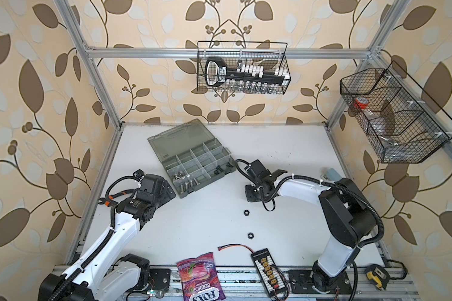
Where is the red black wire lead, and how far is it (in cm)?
(219, 248), 82.4 cm
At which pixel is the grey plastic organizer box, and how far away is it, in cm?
(191, 156), 108.2 cm
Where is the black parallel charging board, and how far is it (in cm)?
(272, 280), 73.6 cm
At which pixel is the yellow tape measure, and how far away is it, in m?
(372, 272), 0.745 m
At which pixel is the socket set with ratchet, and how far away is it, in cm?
(240, 78), 85.0 cm
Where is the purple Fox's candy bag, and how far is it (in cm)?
(202, 286), 71.9 cm
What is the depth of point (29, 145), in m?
0.678
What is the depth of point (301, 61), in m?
0.980
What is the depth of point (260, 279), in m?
0.761
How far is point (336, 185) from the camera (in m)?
0.532
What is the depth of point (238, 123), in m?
1.262
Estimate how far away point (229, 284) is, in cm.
75.8
